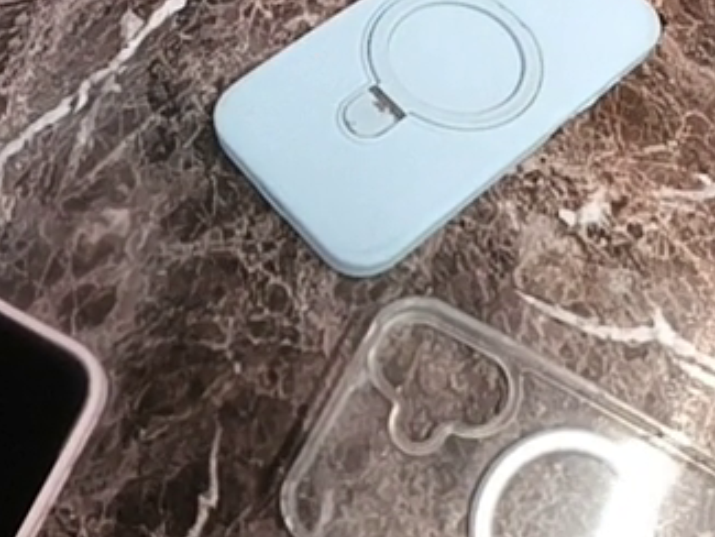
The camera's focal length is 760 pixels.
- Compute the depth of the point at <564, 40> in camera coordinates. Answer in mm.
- 239 mm
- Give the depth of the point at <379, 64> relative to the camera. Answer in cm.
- 23.2 cm
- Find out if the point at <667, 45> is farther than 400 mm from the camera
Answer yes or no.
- no
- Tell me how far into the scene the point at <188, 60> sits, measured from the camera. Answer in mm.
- 244 mm
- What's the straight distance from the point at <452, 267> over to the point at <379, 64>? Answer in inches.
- 2.6 in
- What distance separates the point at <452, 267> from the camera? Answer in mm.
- 223 mm
